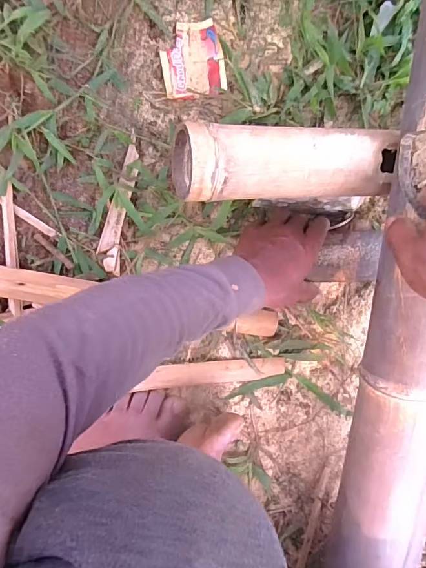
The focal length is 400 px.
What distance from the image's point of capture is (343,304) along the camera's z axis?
1.805 feet

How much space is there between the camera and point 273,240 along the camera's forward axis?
438 mm

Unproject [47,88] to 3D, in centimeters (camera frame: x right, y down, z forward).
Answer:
(-18.9, -22.3, 45.4)

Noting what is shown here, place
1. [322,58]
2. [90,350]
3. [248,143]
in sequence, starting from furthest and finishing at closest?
[322,58]
[248,143]
[90,350]

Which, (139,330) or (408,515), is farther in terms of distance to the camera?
(408,515)

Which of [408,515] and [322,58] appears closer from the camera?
[408,515]

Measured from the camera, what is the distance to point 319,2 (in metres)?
0.515

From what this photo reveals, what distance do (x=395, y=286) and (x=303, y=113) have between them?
0.868 feet

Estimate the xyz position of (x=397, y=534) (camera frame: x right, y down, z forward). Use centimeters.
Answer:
(19.7, 26.7, 42.5)

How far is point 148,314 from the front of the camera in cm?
29.7

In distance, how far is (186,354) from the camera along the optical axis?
0.503 metres

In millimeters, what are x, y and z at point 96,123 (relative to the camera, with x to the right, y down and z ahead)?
(-139, -191, 474)

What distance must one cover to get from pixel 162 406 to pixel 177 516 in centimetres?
35.1

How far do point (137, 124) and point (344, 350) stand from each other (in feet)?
1.319

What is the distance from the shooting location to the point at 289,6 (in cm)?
50.2

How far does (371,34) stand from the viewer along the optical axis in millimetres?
513

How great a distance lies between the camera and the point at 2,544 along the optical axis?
153 mm

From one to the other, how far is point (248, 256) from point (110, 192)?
18.6cm

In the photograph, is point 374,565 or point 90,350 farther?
point 374,565

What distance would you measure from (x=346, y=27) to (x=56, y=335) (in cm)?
53.0

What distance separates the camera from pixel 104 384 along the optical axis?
0.870ft

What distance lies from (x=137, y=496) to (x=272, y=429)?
404mm

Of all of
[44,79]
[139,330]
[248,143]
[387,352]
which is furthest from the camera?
[44,79]
